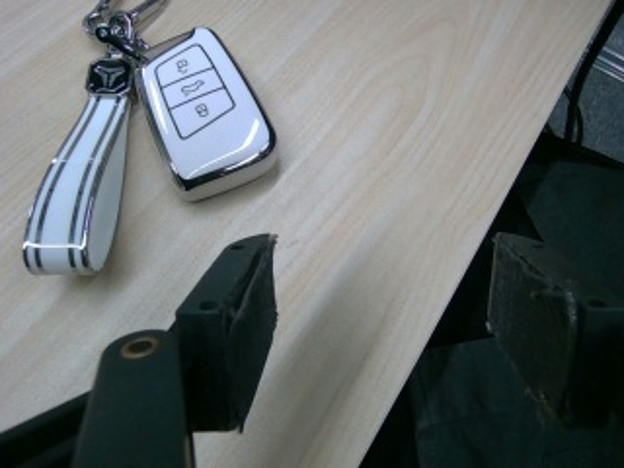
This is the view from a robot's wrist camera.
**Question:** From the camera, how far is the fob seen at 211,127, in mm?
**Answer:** The fob seen at 211,127 sits about 149 millimeters away.

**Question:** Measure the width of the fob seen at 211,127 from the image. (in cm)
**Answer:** Just about 3.7 centimeters.

